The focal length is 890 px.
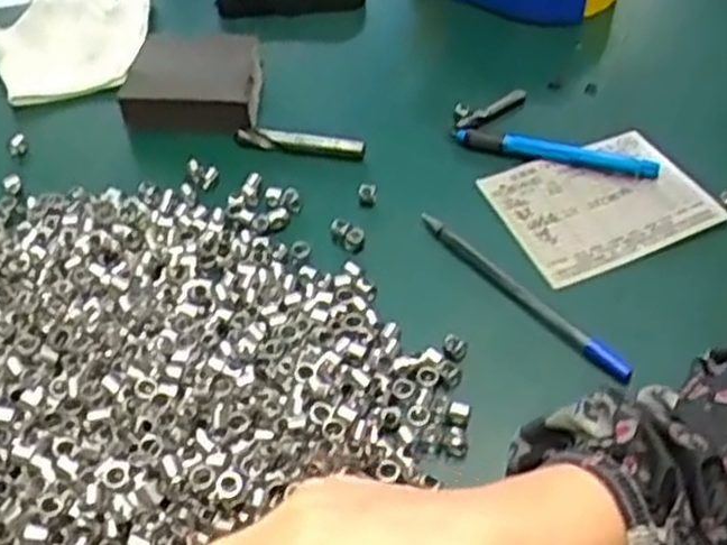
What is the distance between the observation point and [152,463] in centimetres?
37.8

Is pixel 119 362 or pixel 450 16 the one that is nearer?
pixel 119 362

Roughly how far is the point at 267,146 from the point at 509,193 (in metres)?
0.152

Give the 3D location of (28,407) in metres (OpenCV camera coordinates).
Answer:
(-0.149, 0.060, 0.397)

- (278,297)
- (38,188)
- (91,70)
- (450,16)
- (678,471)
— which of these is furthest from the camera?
(450,16)

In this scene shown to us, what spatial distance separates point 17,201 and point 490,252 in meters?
0.275

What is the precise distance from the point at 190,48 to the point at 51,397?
276 millimetres

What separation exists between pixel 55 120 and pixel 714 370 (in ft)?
1.379

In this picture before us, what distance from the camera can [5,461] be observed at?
382 millimetres

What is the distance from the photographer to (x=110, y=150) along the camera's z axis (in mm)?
538

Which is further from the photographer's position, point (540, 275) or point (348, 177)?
point (348, 177)

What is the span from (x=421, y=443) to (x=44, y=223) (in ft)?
0.799

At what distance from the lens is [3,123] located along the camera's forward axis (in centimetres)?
57.3

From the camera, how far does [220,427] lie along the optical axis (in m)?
0.388

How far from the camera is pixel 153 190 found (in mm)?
517

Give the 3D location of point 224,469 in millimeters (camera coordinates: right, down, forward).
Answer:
(-58, 83, 375)

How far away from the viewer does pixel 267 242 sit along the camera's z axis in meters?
0.486

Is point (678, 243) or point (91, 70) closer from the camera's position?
point (678, 243)

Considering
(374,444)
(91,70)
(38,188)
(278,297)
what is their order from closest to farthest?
(374,444), (278,297), (38,188), (91,70)

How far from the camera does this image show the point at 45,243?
0.476 metres

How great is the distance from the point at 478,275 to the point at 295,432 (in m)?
0.143

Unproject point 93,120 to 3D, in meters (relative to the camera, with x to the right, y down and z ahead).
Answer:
(-0.168, -0.094, 0.555)

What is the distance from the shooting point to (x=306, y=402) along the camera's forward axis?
403 mm
